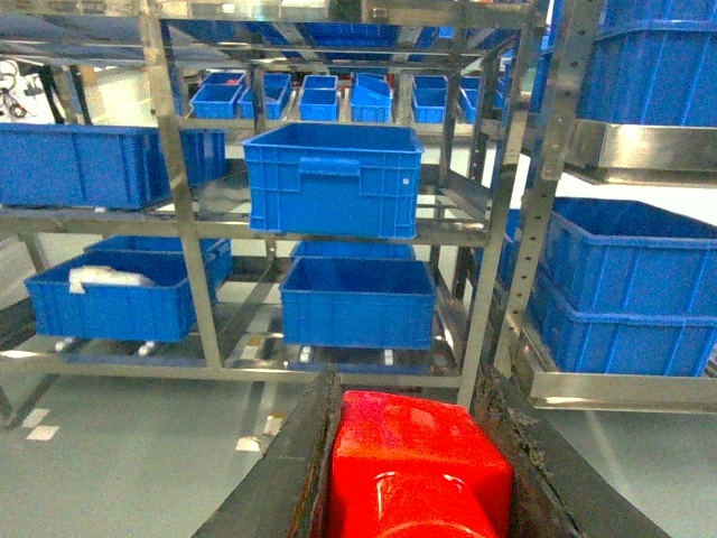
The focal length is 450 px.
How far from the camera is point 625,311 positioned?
0.95m

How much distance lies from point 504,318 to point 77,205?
101.6 centimetres

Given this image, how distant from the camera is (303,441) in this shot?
0.07 metres

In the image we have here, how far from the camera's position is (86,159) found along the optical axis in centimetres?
96.4

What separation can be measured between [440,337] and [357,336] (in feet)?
0.88

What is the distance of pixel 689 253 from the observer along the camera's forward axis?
88.2cm

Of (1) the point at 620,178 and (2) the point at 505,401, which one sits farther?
(1) the point at 620,178

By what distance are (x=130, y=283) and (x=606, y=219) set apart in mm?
1294

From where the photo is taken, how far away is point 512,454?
0.07 metres

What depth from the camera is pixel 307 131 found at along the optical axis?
3.864 feet

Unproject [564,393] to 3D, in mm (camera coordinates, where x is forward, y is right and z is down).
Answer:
(1044, 467, 265)

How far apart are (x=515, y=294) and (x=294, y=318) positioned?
581 millimetres

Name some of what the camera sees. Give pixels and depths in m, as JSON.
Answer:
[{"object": "red block", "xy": [415, 460], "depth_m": 0.073}, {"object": "shelf", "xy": [179, 224], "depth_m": 0.946}]

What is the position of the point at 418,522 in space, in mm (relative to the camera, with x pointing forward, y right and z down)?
(63, 8, 34)

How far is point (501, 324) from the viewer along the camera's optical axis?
109.0 centimetres

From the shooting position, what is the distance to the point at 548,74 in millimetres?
799

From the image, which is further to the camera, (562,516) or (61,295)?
(61,295)
